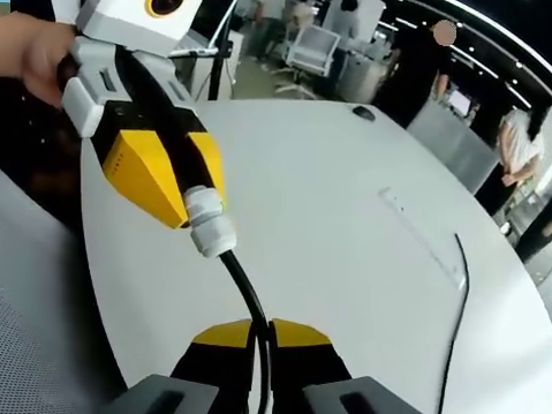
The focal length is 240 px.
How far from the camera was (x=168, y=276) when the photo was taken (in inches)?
10.66

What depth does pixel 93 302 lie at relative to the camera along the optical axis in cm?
22.8

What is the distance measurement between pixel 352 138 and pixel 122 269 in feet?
2.199

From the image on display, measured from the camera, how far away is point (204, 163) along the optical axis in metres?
0.114

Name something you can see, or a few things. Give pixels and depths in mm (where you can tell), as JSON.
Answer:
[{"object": "cable", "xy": [248, 285]}, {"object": "gland", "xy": [208, 223], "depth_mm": 100}]

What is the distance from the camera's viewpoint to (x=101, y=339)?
202 mm

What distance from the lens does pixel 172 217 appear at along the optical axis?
0.313 feet

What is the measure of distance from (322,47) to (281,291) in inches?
108.16

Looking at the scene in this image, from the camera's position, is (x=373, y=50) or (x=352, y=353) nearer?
(x=352, y=353)

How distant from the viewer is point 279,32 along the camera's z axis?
3315mm

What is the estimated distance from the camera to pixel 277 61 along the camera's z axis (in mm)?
3598

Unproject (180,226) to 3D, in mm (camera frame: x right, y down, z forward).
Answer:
(-41, 9, 99)

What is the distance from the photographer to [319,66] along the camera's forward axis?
94.99 inches

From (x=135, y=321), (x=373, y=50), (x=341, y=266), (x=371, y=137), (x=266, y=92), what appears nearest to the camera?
(x=135, y=321)

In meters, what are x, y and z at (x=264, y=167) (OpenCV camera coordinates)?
(-0.022, -0.076, 0.468)

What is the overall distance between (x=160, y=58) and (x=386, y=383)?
1.427ft

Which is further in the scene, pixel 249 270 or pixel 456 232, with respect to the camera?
pixel 456 232

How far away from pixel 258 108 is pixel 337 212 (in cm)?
38.7
